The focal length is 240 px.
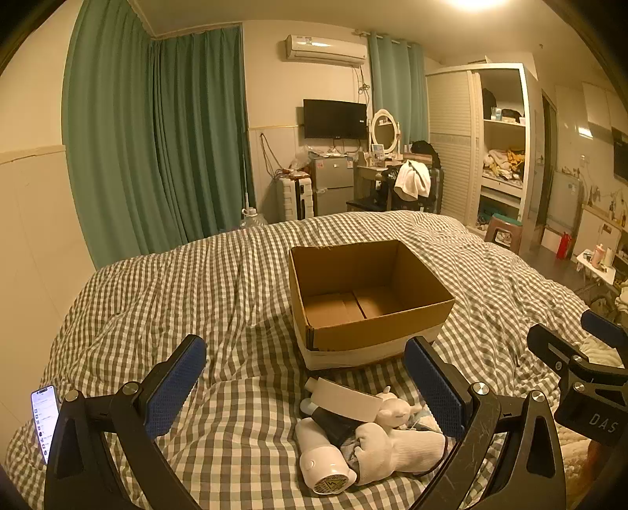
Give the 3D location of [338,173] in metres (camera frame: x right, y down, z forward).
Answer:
(0.330, -0.917, 2.187)

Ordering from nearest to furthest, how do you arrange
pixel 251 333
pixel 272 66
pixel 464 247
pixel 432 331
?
pixel 432 331 → pixel 251 333 → pixel 464 247 → pixel 272 66

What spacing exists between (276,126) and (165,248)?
1.59 metres

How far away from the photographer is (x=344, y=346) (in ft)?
0.91

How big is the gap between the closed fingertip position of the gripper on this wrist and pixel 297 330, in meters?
0.20

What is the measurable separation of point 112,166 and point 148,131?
3.162ft

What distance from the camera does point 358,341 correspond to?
0.914ft

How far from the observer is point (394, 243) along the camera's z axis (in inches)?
17.22

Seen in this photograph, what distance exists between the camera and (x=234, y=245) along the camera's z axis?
2.271 feet

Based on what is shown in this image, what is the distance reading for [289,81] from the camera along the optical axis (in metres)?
1.93

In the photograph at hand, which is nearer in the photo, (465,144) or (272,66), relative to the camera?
(272,66)

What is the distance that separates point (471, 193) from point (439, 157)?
670mm

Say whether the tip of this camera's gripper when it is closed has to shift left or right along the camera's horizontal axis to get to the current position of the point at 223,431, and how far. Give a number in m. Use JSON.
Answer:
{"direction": "left", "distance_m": 0.086}

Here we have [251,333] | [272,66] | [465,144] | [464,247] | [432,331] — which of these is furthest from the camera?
[465,144]

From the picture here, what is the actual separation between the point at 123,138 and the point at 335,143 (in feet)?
6.71

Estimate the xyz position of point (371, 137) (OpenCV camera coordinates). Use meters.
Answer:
(0.758, -1.477, 2.368)

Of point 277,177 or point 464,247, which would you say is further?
point 277,177

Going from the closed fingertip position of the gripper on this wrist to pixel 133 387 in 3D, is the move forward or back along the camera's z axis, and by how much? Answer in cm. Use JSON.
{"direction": "back", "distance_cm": 6.9}

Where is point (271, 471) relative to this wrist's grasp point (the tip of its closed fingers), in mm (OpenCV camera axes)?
(-32, 160, 39)

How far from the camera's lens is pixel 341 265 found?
440 mm

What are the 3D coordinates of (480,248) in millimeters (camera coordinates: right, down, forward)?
(585, -66, 647)

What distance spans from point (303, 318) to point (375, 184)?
2.26 metres

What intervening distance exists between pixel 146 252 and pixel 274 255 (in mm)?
1341

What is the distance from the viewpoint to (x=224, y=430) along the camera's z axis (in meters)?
0.21

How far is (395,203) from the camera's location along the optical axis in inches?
64.65

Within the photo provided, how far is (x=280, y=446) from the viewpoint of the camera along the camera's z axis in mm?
206

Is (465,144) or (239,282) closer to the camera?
(239,282)
